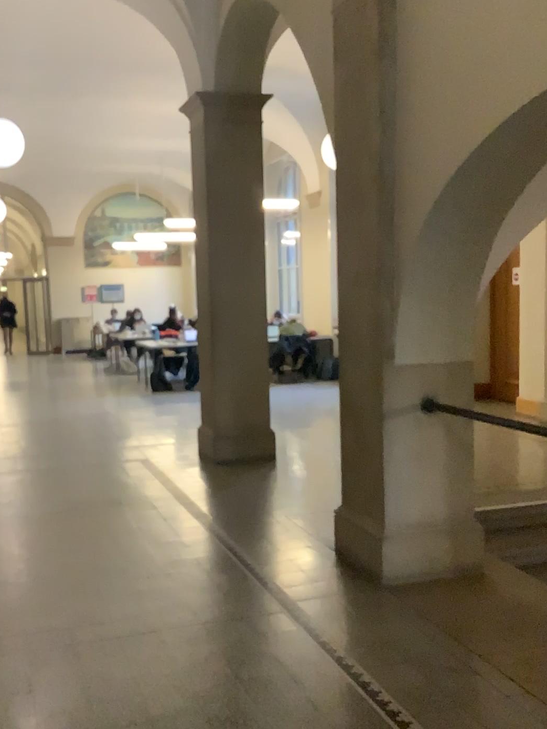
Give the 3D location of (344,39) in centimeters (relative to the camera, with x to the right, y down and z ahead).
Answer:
(37, -168, 439)

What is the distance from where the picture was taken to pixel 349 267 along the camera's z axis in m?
4.50

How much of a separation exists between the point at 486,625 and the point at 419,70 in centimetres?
258

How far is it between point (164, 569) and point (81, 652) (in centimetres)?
105

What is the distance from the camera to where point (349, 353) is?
4.61 metres

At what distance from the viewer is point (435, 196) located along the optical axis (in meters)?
3.97

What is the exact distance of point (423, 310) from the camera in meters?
4.35

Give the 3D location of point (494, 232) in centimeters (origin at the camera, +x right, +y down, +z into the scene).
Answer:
(110, -66, 428)

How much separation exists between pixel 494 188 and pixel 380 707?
2354 mm

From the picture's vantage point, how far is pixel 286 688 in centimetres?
326

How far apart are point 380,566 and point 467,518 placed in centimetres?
56

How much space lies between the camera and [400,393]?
14.6 ft

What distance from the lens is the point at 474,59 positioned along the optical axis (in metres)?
3.60

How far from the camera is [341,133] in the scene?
14.7 ft

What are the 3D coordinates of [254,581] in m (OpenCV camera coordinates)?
(-0.10, 1.14, 4.43)

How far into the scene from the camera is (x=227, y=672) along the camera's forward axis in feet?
11.1

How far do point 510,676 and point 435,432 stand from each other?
1456mm
